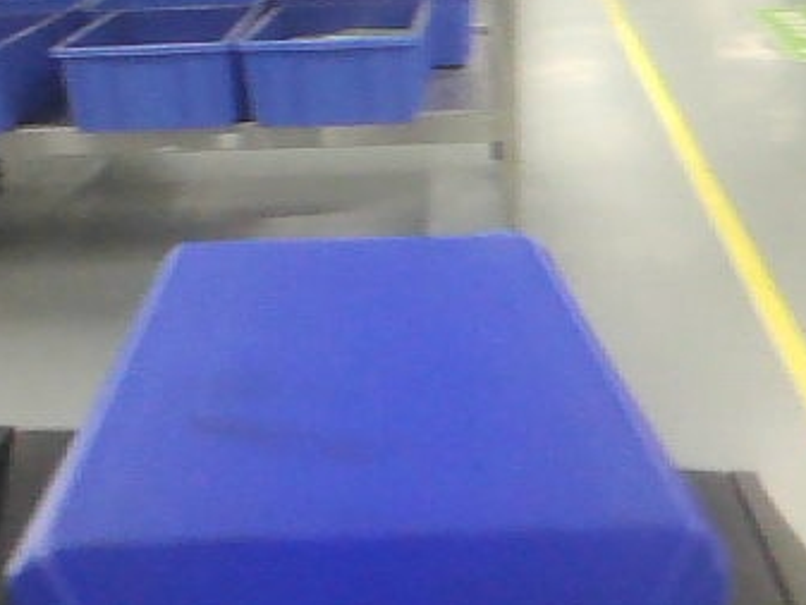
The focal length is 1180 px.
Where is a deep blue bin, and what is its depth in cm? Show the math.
Position in the image: (369, 589)
Opposite edges: (13, 570), (723, 570)
Apparent size = 723 − 13 = 710 px
Actual size ≈ 4.4 cm
Distance = focal length × actual size ÷ apparent size = 1180 × 4.4 ÷ 710 = 7.3 cm
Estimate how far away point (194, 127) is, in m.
2.370
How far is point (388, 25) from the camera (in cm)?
269.8
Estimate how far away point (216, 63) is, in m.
2.310
